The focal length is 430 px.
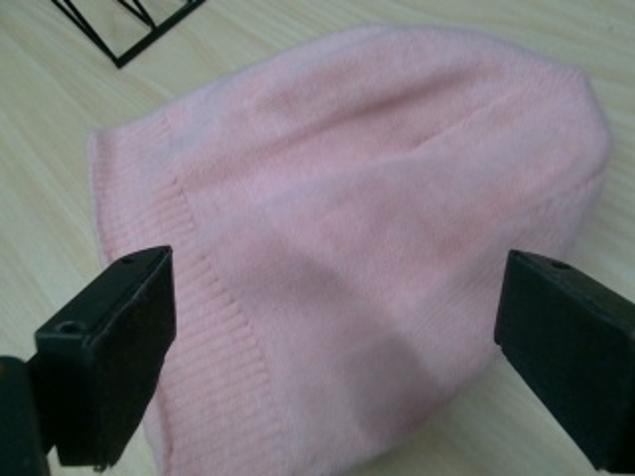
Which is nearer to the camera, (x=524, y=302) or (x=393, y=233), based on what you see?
(x=524, y=302)

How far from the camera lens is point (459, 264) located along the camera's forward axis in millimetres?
156

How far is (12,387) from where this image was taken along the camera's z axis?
0.183 feet

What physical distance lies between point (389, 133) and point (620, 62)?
0.388 feet

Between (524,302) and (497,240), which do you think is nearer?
(524,302)

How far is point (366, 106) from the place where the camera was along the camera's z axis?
181 millimetres

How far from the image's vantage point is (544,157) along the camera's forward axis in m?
0.163

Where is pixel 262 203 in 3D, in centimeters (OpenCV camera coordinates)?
(-2.3, -1.4, 17.9)

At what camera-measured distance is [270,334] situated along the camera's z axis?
163 millimetres

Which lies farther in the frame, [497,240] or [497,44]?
[497,44]

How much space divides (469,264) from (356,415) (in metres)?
0.066

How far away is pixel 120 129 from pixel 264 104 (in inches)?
3.64

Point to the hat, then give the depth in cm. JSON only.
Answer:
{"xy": [350, 229], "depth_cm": 16.7}

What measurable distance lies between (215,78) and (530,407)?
0.736 ft

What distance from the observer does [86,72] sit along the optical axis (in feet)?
0.894

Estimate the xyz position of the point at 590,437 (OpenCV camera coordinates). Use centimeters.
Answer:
(4.4, 3.2, 7.2)

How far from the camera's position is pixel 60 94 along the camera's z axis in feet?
0.883

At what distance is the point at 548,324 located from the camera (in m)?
0.083
